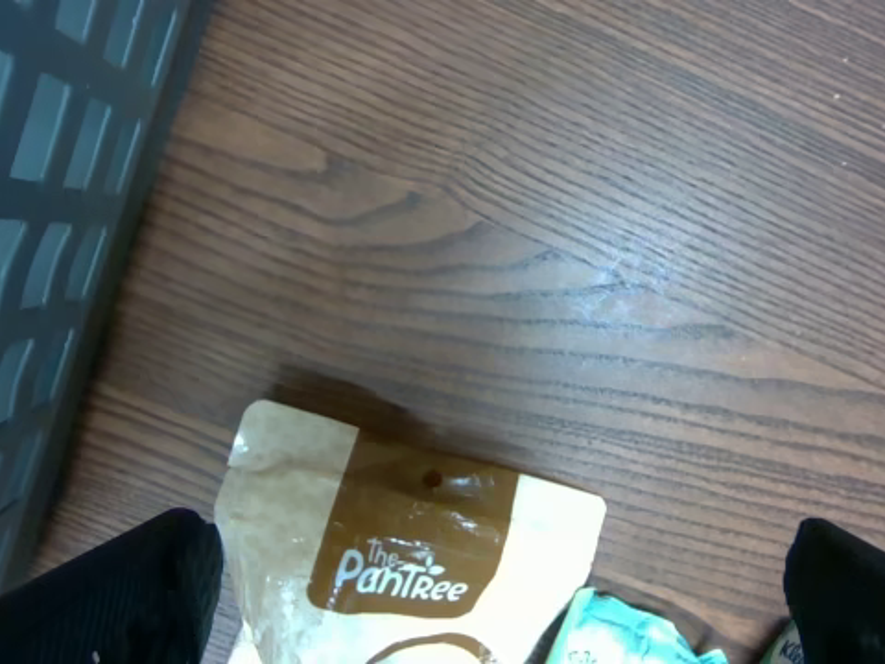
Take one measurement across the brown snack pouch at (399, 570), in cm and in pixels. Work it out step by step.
Physical span ~ 14.2 cm
Opposite edges: (216, 518), (555, 614)
Apparent span = sqrt((555 - 216)**2 + (614 - 518)**2) = 352 px
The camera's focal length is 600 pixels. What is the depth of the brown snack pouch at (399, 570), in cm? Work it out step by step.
Distance from the camera = focal length * physical span / apparent span = 600 * 14.2 / 352 = 24.2 cm
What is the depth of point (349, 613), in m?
0.22
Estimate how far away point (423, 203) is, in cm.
24.7
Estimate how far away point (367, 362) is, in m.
0.25
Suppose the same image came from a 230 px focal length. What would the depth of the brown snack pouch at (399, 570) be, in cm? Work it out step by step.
Distance from the camera = focal length * physical span / apparent span = 230 * 14.2 / 352 = 9.3 cm
